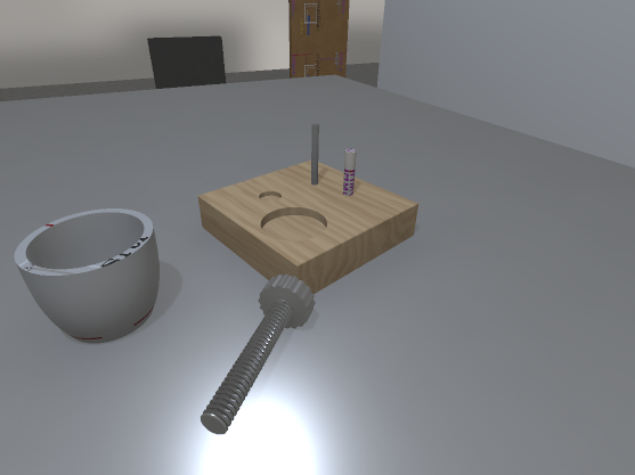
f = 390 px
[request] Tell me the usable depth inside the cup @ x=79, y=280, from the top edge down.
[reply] 1.8 in
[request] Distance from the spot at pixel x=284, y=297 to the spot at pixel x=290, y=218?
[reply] 3.3 in
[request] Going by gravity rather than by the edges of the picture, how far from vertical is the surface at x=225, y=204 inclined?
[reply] 90 degrees
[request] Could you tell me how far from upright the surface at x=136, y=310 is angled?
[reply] 14 degrees
